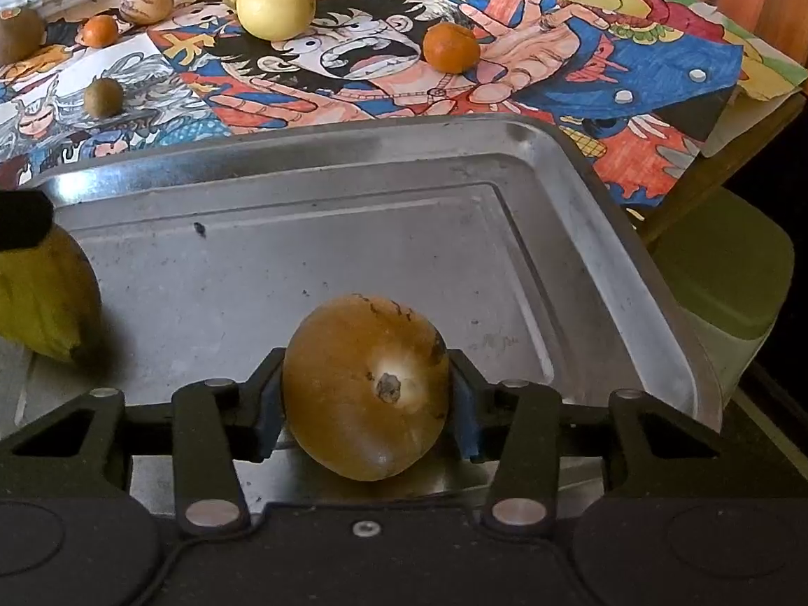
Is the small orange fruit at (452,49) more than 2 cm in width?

Yes.

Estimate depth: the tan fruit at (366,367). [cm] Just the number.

11.6

